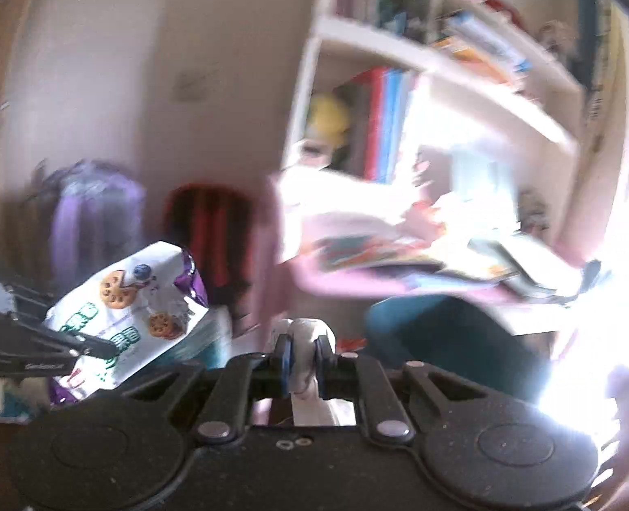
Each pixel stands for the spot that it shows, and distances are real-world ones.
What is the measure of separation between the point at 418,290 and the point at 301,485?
0.398 meters

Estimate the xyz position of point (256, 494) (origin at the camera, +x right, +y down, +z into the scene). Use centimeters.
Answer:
(-0.9, 3.9, 3.8)

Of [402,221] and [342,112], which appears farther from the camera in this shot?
[342,112]

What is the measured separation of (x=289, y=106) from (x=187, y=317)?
0.725 meters

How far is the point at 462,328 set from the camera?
0.412 meters

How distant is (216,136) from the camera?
77.2cm

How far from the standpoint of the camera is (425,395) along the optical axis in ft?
0.220

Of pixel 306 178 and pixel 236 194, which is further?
pixel 236 194

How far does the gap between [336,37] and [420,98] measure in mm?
245

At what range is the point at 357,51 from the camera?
0.605 m

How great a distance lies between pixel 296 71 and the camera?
0.741m

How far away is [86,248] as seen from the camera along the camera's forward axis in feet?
1.894

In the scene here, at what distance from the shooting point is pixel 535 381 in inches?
11.61

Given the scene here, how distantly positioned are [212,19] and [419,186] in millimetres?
785

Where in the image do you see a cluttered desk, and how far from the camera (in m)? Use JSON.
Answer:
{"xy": [393, 246], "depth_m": 0.464}

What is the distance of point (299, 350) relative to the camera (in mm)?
117

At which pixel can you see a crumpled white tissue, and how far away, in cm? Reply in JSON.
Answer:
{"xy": [307, 332], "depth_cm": 12.0}

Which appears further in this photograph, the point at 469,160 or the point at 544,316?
the point at 469,160

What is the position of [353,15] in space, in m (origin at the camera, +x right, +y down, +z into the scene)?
(0.096, -0.567, 0.541)
